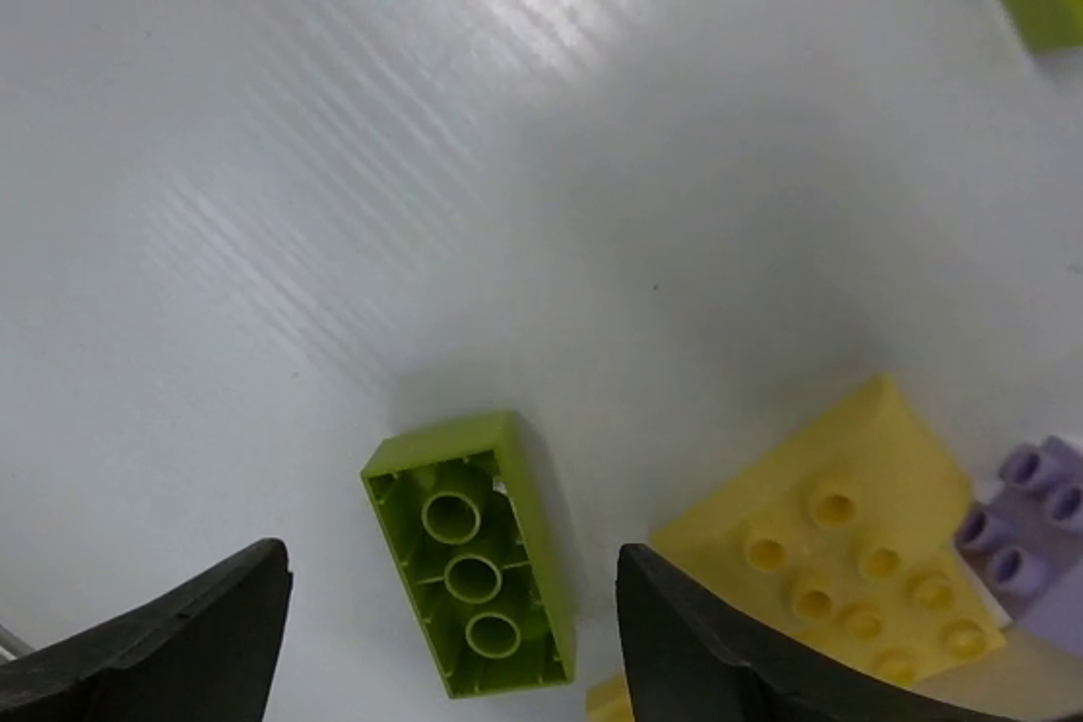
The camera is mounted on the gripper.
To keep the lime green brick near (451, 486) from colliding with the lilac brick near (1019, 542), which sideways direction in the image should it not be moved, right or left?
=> right
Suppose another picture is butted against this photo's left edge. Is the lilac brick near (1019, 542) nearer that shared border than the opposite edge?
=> no
